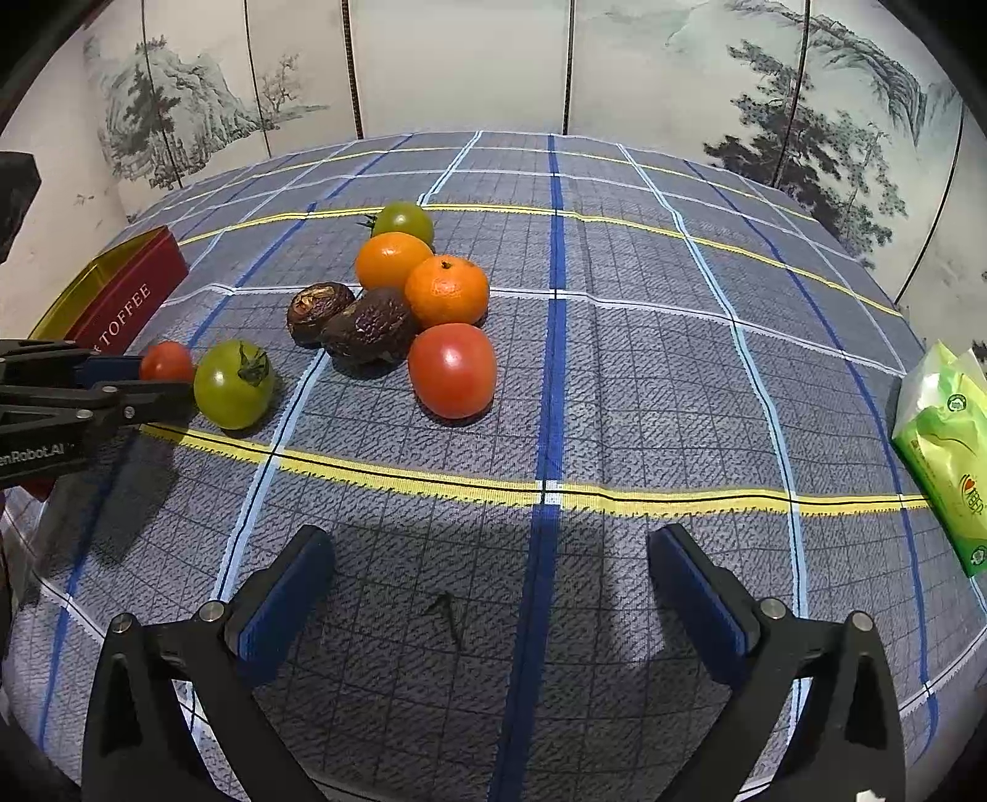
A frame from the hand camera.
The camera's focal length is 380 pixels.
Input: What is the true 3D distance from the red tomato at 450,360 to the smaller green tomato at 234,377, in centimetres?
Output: approx. 8.5 cm
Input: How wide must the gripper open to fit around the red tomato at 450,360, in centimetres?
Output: approx. 3.0 cm
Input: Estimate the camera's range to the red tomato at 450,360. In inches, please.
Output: approx. 4.9 in
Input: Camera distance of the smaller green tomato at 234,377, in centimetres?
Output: approx. 12.1 cm
